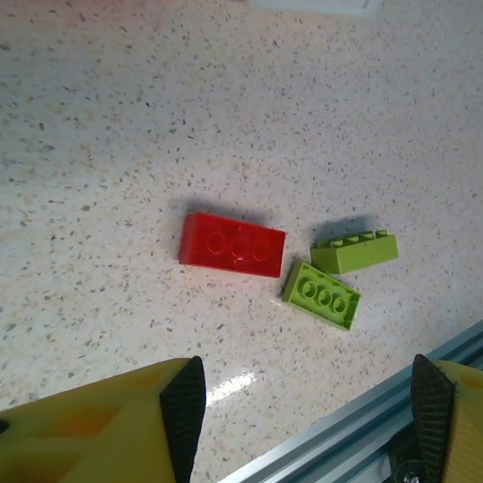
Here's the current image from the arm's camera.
If the green lego brick near (311, 292) is going to bump into the red plastic brick near (216, 242) by moving sideways, it has to move which way in the picture, right or left?
=> left
If the image were mirrored left-to-right, which side would the green lego brick near (311, 292) be on relative to the red plastic brick near (216, 242), right or left?
=> left
